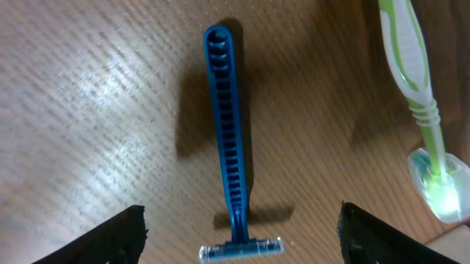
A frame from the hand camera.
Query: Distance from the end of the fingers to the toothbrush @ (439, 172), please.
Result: About 9.5 cm
